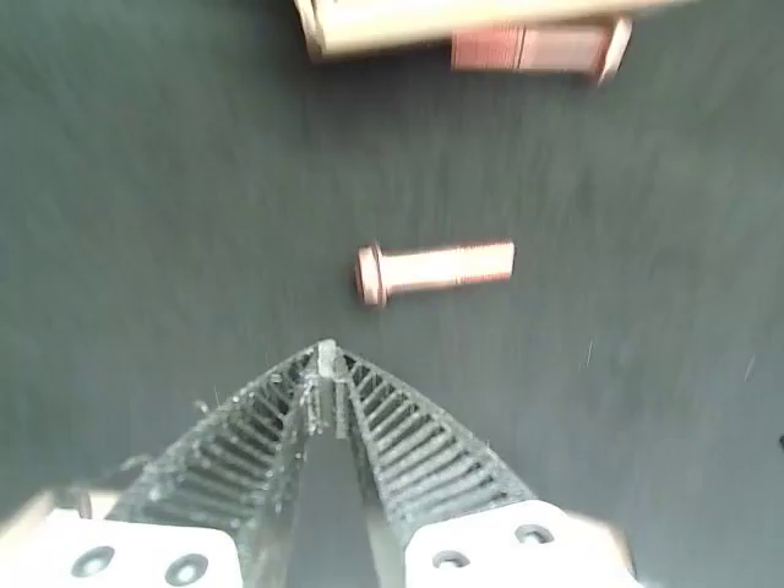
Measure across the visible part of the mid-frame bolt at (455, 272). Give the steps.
True size ≈ 6.9 cm
Edges: (355, 277), (512, 270)
Size in pixels = √((512 − 355)² + (277 − 270)²) = 157 px
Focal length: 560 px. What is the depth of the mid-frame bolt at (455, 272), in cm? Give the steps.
Depth = focal length × true size / size in pixels = 560 × 6.9 / 157 = 24.6 cm
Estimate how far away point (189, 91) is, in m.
0.198
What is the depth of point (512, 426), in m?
0.265
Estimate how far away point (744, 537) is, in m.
0.309
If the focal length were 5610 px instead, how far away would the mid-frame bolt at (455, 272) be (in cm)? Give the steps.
Depth = focal length × true size / size in pixels = 5610 × 6.9 / 157 = 246.6 cm
